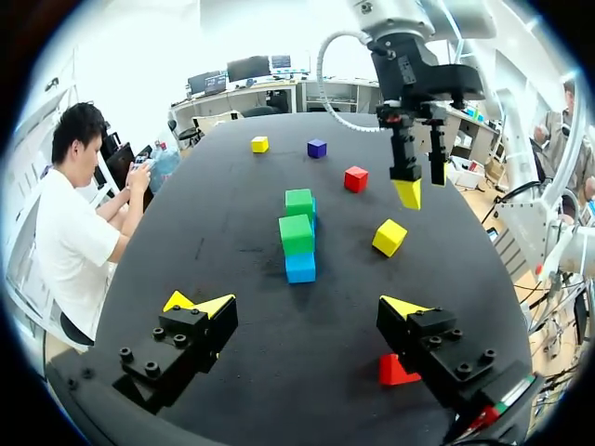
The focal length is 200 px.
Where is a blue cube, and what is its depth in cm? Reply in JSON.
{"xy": [300, 265], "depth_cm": 20.2}
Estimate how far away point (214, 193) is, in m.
0.34
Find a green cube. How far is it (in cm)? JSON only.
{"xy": [294, 228], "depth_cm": 19.7}
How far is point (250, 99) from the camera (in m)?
2.44
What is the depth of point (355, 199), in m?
0.32
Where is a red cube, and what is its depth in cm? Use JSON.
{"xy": [356, 177], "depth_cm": 30.7}
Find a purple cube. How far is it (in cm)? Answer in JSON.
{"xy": [317, 148], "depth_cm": 39.1}
